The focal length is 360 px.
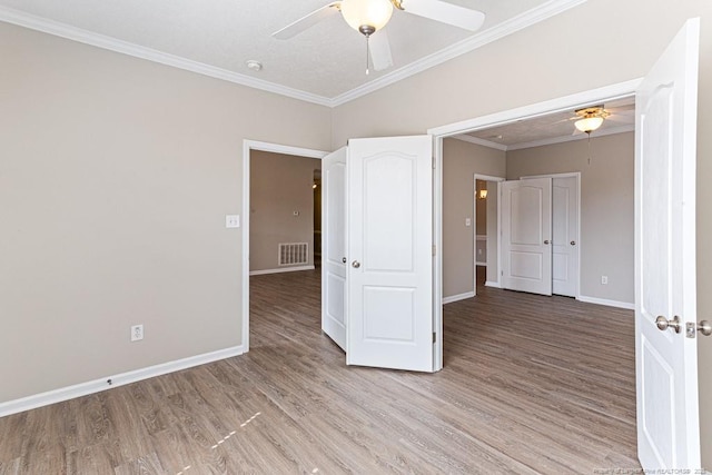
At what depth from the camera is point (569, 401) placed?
8.65ft

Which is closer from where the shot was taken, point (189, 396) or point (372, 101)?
point (189, 396)

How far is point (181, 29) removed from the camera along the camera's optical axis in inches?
104

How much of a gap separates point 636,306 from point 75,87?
3.98 m

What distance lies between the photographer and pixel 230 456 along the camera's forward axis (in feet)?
6.61

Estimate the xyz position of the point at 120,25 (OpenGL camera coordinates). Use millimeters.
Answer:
(-1708, 1543, -2584)

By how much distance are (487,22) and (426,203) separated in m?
1.38

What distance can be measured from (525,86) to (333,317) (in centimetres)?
285

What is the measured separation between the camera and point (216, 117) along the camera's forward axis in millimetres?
3375

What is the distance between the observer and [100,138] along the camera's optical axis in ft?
9.14

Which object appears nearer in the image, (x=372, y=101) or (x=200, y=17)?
(x=200, y=17)

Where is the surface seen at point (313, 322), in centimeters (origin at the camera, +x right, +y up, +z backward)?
(-57, -112, -473)

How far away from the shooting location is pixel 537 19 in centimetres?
241

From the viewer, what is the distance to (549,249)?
6.20 m

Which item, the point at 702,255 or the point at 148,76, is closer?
the point at 702,255

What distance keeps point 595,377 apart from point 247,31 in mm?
3966

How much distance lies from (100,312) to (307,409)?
5.96ft

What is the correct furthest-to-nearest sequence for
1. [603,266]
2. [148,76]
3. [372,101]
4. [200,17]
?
[603,266] > [372,101] > [148,76] > [200,17]

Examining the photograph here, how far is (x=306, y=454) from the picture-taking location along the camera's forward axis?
2.03 meters

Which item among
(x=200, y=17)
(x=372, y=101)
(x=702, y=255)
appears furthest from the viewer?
(x=372, y=101)

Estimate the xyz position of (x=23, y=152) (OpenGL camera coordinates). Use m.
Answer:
(-2.32, 0.59, -2.49)

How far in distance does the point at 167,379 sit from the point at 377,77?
132 inches

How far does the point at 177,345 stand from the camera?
3.21 m
